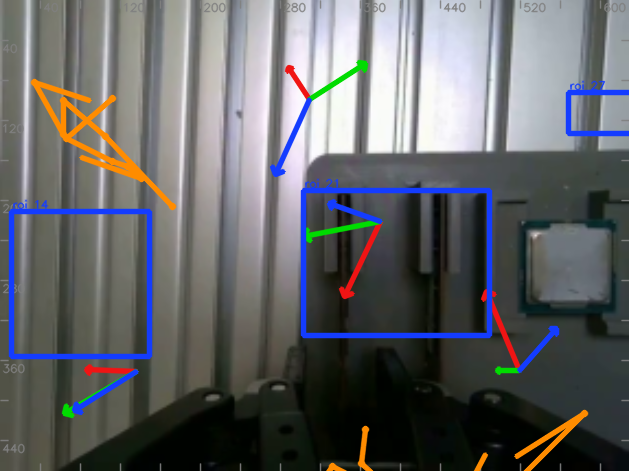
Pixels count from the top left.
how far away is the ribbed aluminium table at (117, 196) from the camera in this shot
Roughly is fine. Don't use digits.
Seven inches.

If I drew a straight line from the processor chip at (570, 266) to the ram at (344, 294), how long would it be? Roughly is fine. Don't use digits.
Four inches.

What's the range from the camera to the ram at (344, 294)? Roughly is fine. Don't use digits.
Six inches.

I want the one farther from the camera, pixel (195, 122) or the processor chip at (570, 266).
Pixel (195, 122).

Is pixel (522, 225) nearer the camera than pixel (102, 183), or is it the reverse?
Pixel (522, 225).

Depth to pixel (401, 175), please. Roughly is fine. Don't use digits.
Six inches.

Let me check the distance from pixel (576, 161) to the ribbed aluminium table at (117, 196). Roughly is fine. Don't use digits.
Eight inches.

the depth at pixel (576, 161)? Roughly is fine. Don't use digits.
Six inches.

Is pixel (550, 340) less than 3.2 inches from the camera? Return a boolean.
False

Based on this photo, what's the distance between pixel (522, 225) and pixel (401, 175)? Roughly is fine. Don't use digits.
Two inches.

